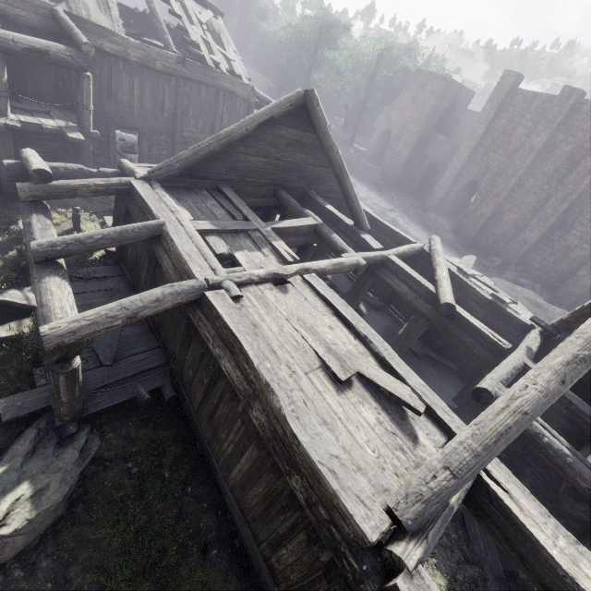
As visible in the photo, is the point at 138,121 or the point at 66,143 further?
the point at 138,121

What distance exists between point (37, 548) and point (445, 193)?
115 ft

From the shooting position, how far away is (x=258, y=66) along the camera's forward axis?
4725cm

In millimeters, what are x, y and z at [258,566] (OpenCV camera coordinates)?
(-652, 4726, 5152)

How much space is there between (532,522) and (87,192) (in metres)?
10.7

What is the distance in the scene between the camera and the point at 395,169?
33.9m

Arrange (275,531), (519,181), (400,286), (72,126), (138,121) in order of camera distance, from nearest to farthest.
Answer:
1. (275,531)
2. (400,286)
3. (72,126)
4. (138,121)
5. (519,181)

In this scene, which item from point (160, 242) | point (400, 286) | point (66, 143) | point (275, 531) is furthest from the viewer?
point (66, 143)

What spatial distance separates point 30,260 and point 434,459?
26.0 feet

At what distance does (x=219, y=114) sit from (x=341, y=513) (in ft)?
61.9

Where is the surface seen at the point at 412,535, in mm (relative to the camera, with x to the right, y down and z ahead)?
(1370, 2810, 3465)

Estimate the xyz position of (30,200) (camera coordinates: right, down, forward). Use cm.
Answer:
(-606, -217, 677)

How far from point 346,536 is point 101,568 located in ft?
13.2

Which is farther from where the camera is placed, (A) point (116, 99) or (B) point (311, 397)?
(A) point (116, 99)

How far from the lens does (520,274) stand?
81.7 ft

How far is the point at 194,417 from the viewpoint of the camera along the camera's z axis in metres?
6.51

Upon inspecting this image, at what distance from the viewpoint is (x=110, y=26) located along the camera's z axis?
487 inches

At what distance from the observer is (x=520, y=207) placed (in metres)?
25.3

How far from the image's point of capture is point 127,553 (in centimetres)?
504

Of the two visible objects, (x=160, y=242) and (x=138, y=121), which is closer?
(x=160, y=242)

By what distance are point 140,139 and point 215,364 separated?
14.0 metres

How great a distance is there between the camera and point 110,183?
24.6 ft

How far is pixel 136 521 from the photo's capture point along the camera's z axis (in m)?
5.29
